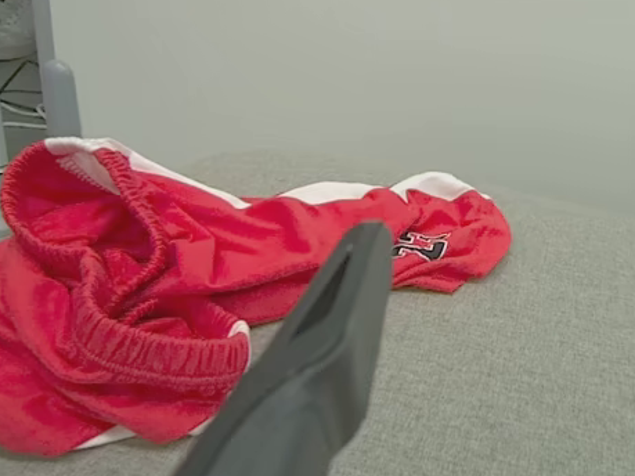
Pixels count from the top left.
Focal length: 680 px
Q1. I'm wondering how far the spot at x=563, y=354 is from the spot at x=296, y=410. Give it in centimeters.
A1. Just about 26.4 centimeters.

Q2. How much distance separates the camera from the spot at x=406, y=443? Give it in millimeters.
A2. 275 millimeters, roughly.

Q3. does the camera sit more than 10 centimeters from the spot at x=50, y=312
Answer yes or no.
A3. Yes.

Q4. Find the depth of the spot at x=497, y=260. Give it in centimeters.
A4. The spot at x=497, y=260 sits about 36.6 centimeters away.

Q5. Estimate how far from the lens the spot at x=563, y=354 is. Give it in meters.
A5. The camera is 0.311 meters from the spot at x=563, y=354.

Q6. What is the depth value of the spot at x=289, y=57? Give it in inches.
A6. 34.1 inches from the camera.

